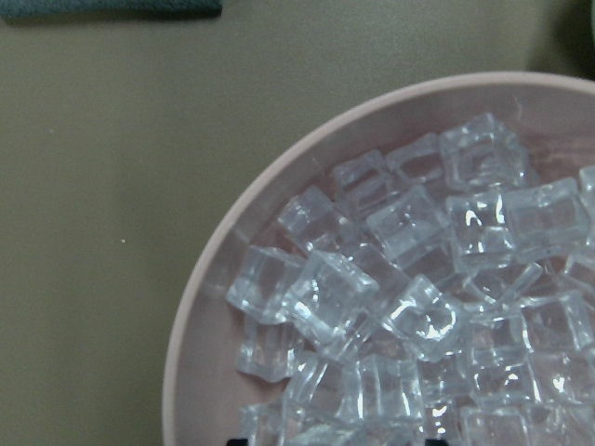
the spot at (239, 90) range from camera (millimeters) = 223
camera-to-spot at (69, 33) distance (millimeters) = 225
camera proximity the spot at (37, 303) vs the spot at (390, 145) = spot at (390, 145)
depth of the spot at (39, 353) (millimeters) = 229
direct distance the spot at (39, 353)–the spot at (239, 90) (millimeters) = 176
